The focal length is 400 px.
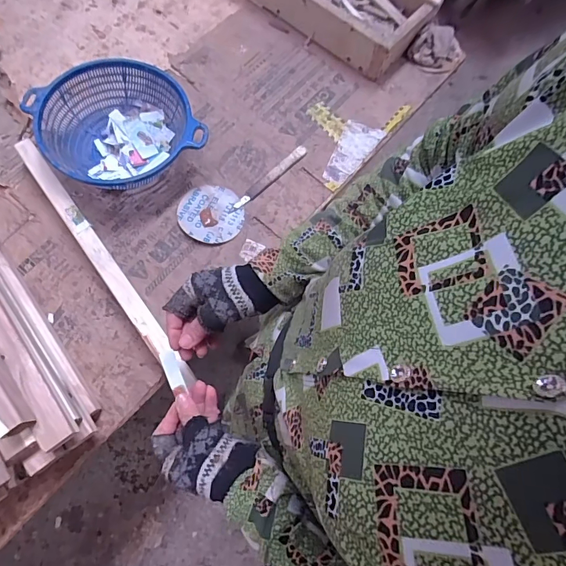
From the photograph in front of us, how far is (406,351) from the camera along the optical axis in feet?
0.83

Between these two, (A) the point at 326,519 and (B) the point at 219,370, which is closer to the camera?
(A) the point at 326,519

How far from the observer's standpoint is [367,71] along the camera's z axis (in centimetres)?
82.8

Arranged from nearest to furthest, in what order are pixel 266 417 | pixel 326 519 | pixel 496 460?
pixel 496 460 → pixel 326 519 → pixel 266 417

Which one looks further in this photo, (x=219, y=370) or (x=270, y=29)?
(x=219, y=370)

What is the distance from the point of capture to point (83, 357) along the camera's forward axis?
59.9cm

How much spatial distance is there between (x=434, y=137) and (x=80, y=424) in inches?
21.31

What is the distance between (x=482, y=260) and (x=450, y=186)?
2.44 inches

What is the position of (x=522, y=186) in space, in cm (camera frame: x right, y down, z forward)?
(12.5, -5.2, 23.2)

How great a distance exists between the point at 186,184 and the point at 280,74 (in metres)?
0.32

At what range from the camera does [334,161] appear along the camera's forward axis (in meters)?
0.78

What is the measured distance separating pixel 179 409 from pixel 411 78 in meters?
0.80

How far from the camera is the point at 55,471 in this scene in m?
0.56

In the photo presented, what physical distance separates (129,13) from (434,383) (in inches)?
39.06

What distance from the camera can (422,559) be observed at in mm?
217

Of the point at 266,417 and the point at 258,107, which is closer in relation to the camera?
the point at 266,417

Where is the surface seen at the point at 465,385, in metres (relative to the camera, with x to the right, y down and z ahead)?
(0.091, 0.052, 0.223)

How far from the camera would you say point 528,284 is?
217 mm

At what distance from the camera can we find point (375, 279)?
0.919 feet

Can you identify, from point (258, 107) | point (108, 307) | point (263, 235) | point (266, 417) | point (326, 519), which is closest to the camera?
point (326, 519)

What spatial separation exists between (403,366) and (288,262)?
20.7 cm

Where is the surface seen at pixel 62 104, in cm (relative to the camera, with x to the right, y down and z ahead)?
(-40.4, -32.5, 67.1)

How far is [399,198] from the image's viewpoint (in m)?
0.42
